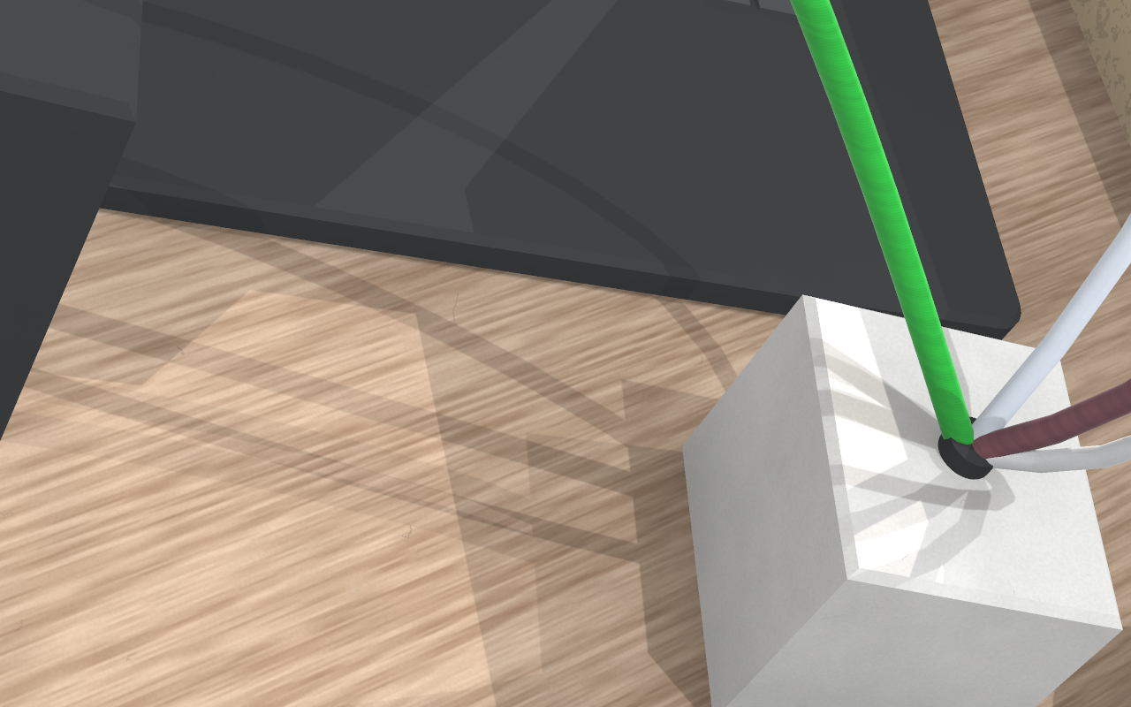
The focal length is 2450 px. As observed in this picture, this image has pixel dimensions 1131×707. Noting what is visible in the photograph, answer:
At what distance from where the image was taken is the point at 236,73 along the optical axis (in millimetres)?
589

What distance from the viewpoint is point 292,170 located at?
578mm

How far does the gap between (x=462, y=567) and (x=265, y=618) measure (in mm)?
50

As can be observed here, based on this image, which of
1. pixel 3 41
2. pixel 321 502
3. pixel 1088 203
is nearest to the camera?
pixel 3 41

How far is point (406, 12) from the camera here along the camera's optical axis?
24.67 inches

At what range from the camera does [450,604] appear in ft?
1.767

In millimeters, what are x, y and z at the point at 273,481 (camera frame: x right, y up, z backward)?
(-64, -28, -538)

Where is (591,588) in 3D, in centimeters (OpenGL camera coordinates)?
(0.6, -5.3, -55.7)

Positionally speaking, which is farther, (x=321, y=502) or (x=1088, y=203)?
(x=1088, y=203)

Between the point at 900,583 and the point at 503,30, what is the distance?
0.671ft

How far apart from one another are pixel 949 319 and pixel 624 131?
0.326 ft

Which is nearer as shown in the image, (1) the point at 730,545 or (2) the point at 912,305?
(2) the point at 912,305

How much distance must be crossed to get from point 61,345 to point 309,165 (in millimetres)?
79

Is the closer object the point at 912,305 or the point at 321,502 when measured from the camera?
the point at 912,305

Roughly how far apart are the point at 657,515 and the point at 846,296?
3.60 inches

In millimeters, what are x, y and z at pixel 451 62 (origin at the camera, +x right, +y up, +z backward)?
(-29, 74, -623)

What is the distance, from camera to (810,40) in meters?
0.456

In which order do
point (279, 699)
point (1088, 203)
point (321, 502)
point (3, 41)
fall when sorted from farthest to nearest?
1. point (1088, 203)
2. point (321, 502)
3. point (279, 699)
4. point (3, 41)

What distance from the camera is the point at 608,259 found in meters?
0.605

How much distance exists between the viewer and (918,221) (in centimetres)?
66.1

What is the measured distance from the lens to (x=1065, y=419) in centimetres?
51.4

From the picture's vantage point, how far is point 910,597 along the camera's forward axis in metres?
0.510
